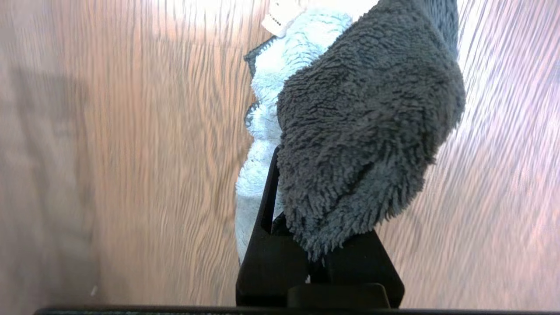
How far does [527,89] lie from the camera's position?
248 millimetres

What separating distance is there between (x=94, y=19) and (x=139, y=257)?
31.7cm

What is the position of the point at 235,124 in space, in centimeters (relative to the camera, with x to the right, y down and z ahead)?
(-4.9, -3.5, 31.5)

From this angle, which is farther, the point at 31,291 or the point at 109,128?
the point at 31,291

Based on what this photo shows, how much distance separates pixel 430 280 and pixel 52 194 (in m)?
0.527

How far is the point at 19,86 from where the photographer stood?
1.198 ft

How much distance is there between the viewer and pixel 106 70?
0.331 m

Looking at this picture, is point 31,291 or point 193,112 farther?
point 31,291

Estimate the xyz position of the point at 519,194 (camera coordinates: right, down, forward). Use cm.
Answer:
(24.2, 4.0, 27.5)

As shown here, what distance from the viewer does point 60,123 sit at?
1.207ft

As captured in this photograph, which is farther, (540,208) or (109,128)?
(109,128)

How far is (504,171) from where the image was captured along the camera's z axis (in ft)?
0.892

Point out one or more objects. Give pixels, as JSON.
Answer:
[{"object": "cloth", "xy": [363, 131]}]

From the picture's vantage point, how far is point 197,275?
0.393m

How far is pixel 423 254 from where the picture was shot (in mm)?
314

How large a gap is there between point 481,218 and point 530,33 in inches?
7.09

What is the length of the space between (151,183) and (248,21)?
9.15 inches

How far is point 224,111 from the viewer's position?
0.314 m
